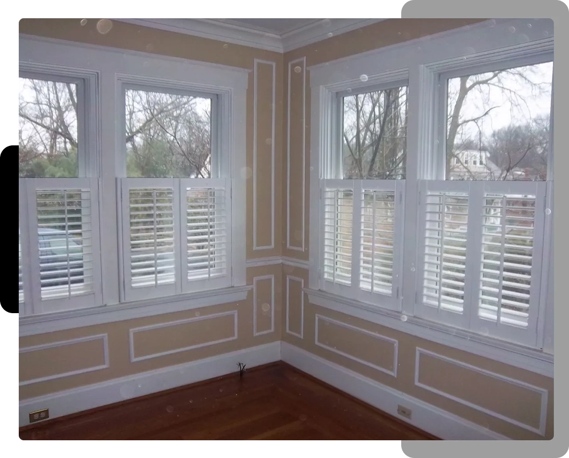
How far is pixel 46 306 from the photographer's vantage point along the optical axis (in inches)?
122

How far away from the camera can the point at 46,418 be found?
3119 mm

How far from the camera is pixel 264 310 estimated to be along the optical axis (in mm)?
4121

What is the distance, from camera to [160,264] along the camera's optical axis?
3516 millimetres

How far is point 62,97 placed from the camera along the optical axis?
124 inches

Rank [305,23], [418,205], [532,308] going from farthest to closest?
[305,23] > [418,205] > [532,308]

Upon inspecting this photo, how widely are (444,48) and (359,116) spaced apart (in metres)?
0.82

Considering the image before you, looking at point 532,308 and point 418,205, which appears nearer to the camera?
point 532,308

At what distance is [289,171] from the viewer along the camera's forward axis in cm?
401

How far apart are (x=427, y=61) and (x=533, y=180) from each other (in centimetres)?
94

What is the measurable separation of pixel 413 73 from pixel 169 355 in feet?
8.32

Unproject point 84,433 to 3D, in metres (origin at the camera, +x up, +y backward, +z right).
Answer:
(-1.22, -2.99, -1.19)

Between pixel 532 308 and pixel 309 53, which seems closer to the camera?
pixel 532 308

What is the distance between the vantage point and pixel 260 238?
404cm

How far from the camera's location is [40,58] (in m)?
2.98

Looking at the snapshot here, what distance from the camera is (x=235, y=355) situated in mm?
3949

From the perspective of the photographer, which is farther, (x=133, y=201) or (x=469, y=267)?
(x=133, y=201)

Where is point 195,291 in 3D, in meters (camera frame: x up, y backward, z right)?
(-0.46, -3.71, -0.66)

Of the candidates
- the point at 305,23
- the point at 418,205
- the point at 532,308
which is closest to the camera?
the point at 532,308

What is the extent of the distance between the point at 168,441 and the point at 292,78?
2.72 meters

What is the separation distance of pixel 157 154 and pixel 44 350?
1480mm

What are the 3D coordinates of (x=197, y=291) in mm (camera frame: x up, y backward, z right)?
(-461, -3721, -646)

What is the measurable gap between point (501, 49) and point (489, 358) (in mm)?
1629
